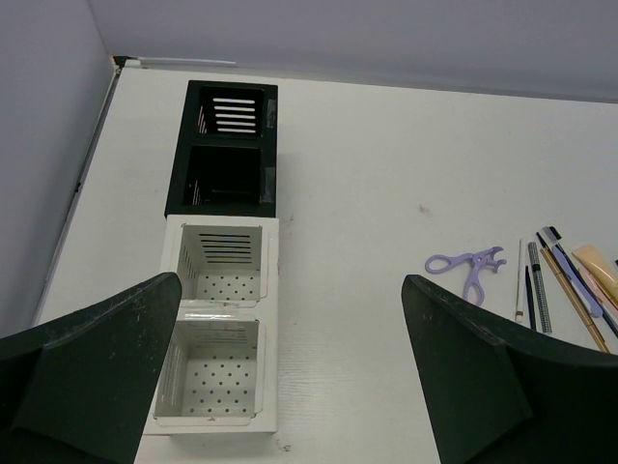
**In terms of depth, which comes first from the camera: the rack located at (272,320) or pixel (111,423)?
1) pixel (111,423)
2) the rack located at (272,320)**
1

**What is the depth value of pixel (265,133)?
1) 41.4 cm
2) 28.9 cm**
1

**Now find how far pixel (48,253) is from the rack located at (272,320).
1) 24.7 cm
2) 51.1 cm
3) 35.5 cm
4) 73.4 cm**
3

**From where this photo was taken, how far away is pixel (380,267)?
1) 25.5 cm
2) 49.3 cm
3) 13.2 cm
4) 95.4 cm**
2

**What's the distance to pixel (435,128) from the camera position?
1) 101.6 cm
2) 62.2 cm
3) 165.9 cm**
2

